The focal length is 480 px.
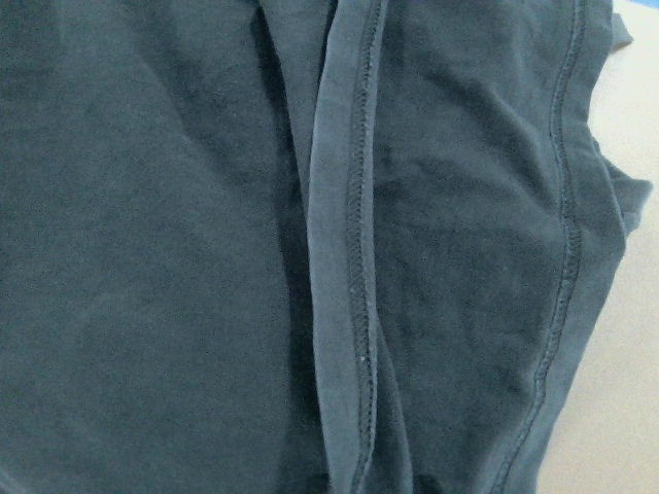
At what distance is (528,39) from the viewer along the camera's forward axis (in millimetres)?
214

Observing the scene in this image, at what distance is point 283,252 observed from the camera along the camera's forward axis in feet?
0.638

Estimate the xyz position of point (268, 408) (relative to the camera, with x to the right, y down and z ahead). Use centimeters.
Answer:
(-2.4, 6.2, 18.1)

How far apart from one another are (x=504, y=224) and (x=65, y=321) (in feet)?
0.577

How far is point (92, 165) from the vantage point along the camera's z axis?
19.8 cm

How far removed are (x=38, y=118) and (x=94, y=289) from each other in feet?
0.263

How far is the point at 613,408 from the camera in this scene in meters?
0.204

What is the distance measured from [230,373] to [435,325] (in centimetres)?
8.2

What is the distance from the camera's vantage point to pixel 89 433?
0.171m

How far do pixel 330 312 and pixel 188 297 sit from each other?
56 millimetres

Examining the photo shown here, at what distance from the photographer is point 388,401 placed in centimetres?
17.9

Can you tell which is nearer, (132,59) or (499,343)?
(499,343)

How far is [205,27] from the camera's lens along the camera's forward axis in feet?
0.692

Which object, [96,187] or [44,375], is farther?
[96,187]

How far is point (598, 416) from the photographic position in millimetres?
202

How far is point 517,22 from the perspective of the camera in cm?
21.5

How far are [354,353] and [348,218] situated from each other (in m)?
0.053

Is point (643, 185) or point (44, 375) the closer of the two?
point (44, 375)

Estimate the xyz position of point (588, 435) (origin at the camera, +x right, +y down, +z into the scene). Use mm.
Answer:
(109, 81, 201)

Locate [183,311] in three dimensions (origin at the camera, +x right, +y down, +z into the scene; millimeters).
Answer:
(-58, 26, 187)

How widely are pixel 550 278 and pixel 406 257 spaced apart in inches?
2.23
